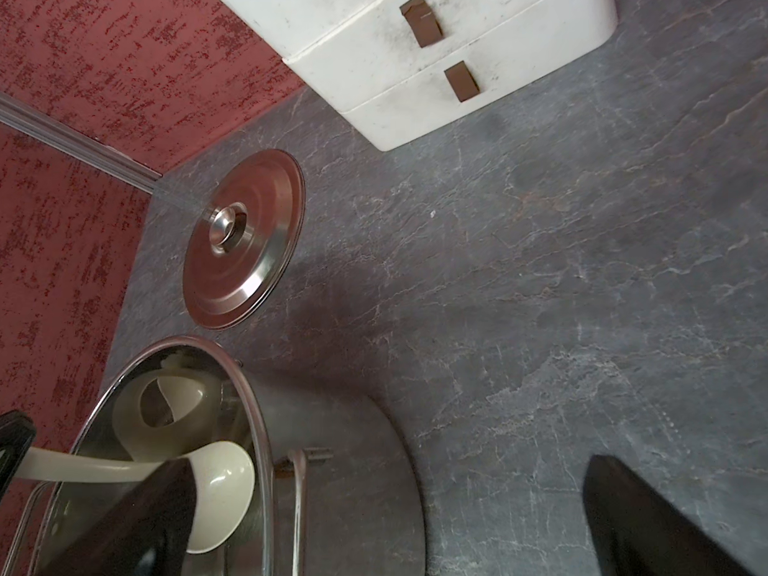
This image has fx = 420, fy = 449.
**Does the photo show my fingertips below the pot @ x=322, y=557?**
No

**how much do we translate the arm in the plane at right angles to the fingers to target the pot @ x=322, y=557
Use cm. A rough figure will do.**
Left by 4 centimeters and down by 16 centimeters

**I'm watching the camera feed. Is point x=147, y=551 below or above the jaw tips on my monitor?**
Below

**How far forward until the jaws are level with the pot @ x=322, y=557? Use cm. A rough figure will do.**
7 centimeters

